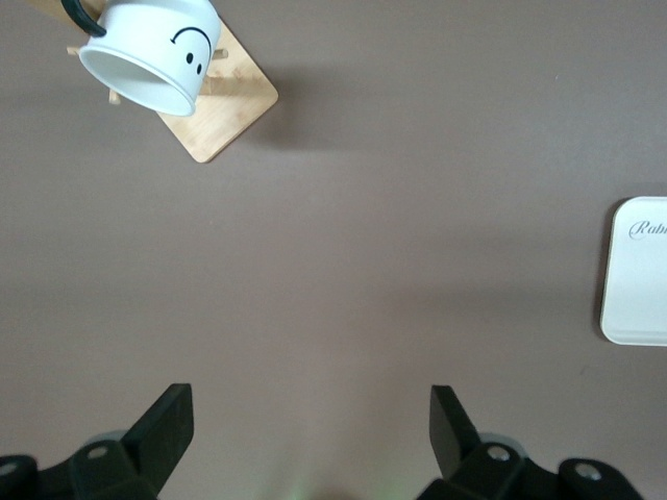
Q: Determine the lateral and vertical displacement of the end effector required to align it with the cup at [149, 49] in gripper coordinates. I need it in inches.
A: 5.4 inches left / 8.2 inches up.
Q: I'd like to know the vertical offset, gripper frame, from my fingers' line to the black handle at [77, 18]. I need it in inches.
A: 8.9 inches up.
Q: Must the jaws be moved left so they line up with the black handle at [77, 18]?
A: Yep.
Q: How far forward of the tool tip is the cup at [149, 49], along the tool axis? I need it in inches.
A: 6.6 inches.
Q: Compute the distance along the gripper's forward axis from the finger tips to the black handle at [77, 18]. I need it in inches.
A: 6.1 inches.
